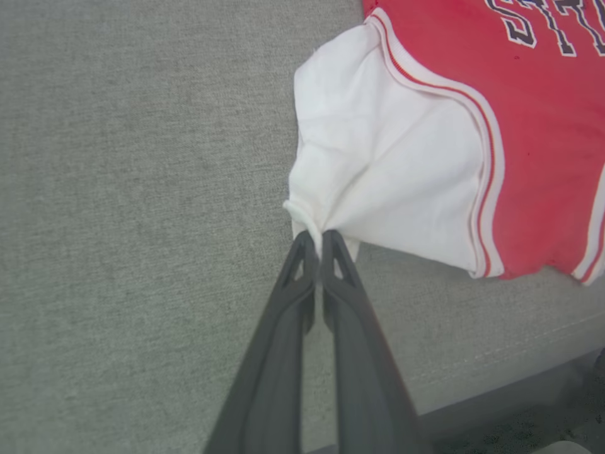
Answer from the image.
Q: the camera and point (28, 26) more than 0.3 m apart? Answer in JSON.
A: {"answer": false}
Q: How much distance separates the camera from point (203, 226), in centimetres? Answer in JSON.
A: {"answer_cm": 14.5}
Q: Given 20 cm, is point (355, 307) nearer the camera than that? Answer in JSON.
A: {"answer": true}
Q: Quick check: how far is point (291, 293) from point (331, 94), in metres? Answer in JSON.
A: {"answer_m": 0.118}
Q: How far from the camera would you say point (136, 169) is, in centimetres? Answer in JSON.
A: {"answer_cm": 15.0}
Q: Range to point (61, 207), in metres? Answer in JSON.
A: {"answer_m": 0.144}
